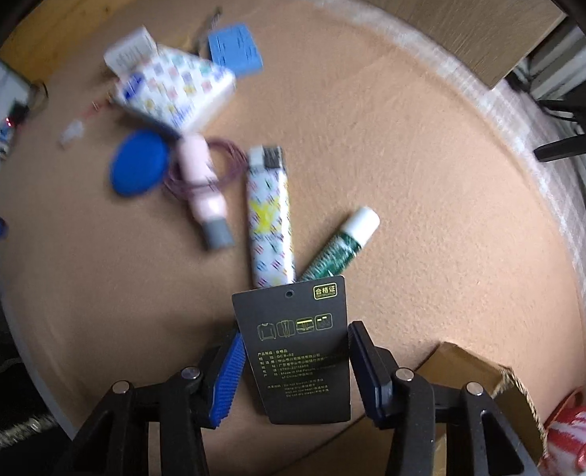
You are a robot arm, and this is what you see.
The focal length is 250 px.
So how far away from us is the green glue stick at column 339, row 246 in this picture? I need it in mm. It's about 145 millimeters away.
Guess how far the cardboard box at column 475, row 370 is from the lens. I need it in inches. It's roughly 3.7 inches from the lens.
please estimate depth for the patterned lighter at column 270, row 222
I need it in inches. 5.8 inches from the camera.
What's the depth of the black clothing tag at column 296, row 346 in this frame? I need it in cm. Estimated at 10.1 centimeters.
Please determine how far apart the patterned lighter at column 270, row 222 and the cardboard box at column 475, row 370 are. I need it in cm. Best guess: 15.1 centimeters.
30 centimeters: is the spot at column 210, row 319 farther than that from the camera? no
